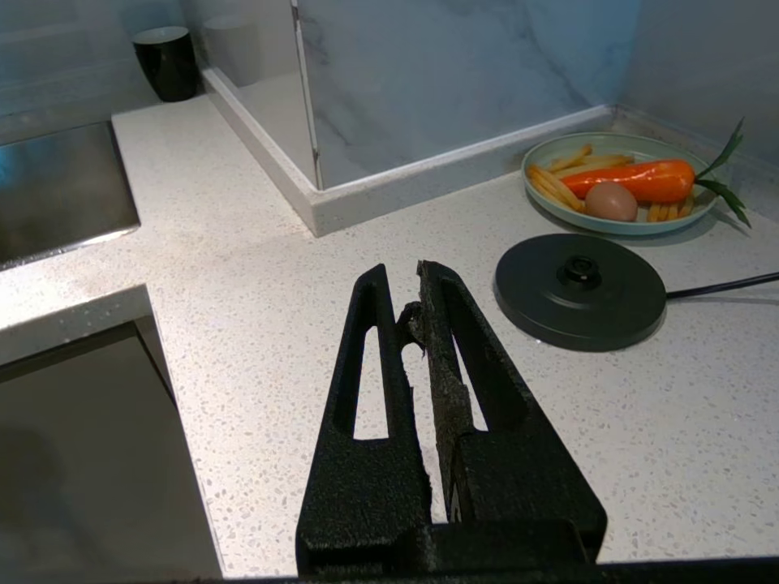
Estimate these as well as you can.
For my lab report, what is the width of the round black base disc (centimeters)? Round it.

I'd estimate 13 centimetres.

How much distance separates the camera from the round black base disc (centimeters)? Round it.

The camera is 42 centimetres from the round black base disc.

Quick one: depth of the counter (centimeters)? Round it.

Maybe 54 centimetres.

